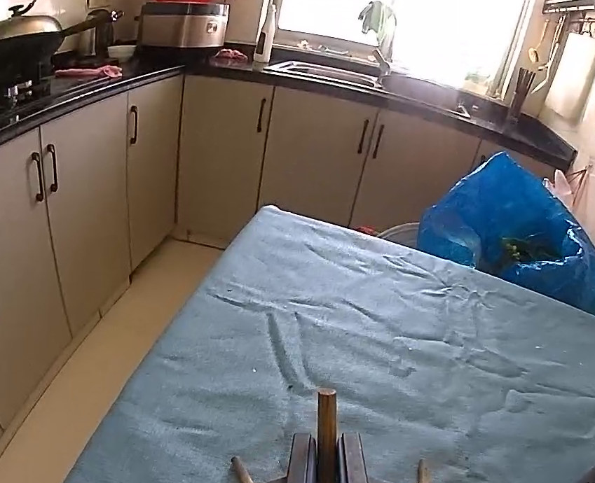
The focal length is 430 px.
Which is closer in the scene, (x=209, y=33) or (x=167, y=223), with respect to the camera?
(x=209, y=33)

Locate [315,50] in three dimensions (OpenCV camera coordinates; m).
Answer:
(0.072, -0.937, 1.943)

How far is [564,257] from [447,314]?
0.322 metres

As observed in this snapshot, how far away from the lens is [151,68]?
1368 mm

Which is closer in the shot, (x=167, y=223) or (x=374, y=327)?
(x=374, y=327)

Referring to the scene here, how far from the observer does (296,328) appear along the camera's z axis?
441 mm

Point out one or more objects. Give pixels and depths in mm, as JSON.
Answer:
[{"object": "cloth", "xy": [401, 313], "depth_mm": 496}]

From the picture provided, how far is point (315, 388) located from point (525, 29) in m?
1.940

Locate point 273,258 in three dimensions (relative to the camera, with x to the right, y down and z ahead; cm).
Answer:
(-3.0, 2.1, 54.7)

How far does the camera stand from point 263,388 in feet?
1.198

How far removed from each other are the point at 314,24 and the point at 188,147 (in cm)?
90.4

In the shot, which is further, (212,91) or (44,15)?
(212,91)

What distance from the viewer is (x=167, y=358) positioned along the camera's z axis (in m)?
0.374

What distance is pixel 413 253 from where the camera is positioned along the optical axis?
2.048 ft

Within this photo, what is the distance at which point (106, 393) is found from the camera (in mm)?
1144

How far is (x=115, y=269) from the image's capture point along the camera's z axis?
4.717 ft

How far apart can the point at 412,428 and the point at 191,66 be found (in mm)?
1524

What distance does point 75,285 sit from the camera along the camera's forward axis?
3.926 feet
